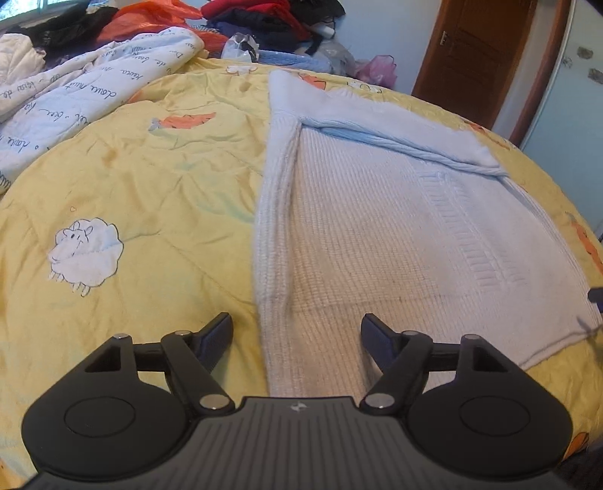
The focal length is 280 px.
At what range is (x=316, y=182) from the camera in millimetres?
260

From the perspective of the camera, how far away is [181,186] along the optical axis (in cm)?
22.6

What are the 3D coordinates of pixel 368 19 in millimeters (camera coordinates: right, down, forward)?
(578, -1882, 1667)

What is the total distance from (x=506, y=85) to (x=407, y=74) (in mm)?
1039

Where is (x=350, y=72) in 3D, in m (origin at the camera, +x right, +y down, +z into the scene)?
(0.391, -1.307, 1.751)

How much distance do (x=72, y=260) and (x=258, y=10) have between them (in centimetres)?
172.4

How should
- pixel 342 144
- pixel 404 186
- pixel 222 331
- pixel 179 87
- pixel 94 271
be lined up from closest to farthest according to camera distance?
pixel 222 331 → pixel 94 271 → pixel 404 186 → pixel 342 144 → pixel 179 87

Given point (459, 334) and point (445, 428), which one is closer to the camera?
point (445, 428)

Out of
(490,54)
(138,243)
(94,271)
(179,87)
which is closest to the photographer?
(94,271)

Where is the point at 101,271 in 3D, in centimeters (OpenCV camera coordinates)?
(-13.1, 1.4, 15.6)

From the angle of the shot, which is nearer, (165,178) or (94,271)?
(94,271)

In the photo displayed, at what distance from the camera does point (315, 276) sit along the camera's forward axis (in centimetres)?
18.1

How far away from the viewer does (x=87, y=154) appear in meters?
0.233

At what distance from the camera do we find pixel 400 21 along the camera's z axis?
5.344 ft

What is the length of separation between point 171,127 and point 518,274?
17.08 inches

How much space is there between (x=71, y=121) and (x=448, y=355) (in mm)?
446

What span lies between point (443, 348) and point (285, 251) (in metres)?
0.103

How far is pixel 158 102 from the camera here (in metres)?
0.354

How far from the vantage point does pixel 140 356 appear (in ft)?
0.272

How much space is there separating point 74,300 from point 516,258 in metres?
0.413

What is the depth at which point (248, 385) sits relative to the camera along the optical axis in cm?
13.2

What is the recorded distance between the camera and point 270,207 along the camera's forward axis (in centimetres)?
18.2

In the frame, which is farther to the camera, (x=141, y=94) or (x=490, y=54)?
(x=490, y=54)
